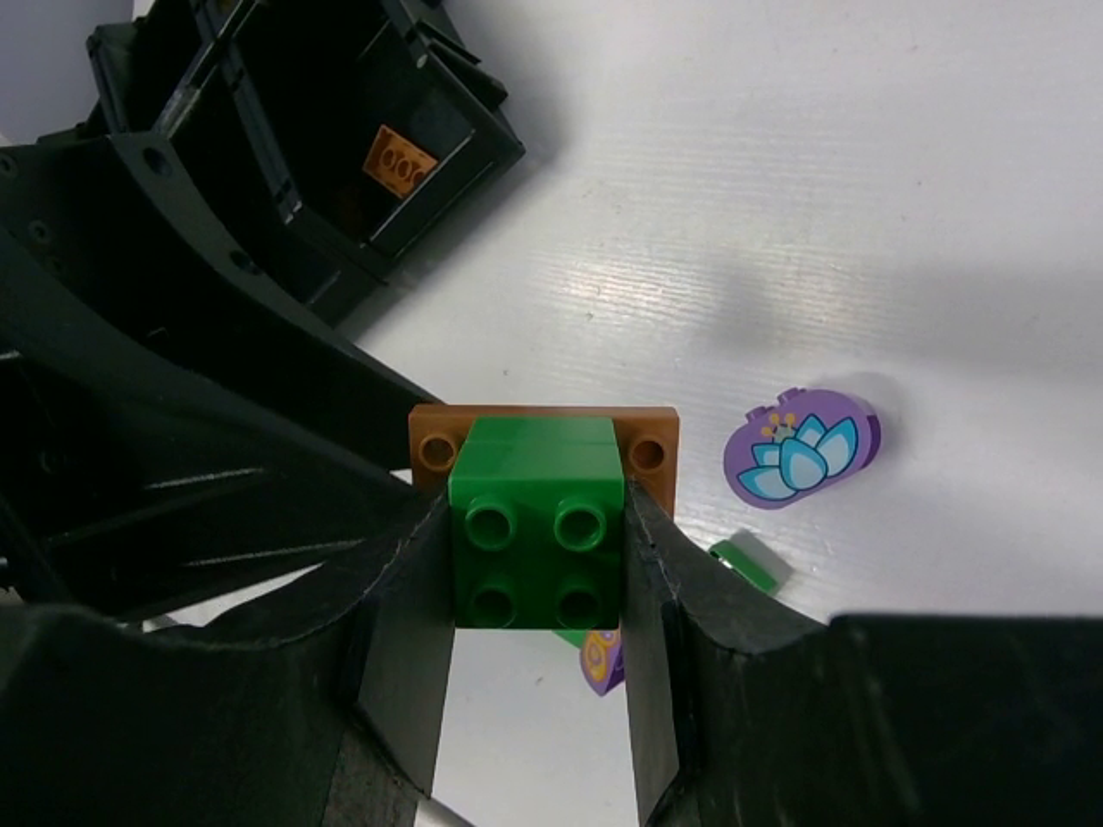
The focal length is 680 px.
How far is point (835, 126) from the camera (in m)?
0.299
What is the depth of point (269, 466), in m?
0.143
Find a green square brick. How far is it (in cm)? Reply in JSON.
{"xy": [538, 481], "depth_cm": 12.5}
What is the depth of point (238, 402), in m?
0.143
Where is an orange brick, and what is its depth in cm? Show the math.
Location: (397, 162)
Edge pixels: (382, 183), (409, 144)
Size in pixels = √((409 - 382)² + (183 - 144)²) = 47 px
Real size ≈ 3.1 cm
Depth = focal length × real size / size in pixels = 680 × 3.1 / 47 = 44.9 cm
